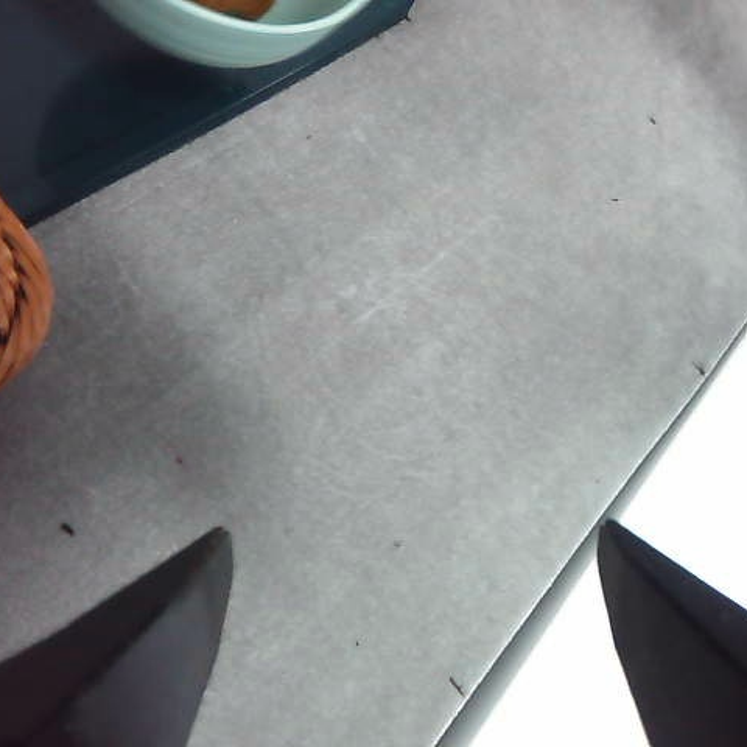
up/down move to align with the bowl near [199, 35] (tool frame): Up: 9.5 cm.
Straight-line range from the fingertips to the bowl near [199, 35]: 20.4 cm.
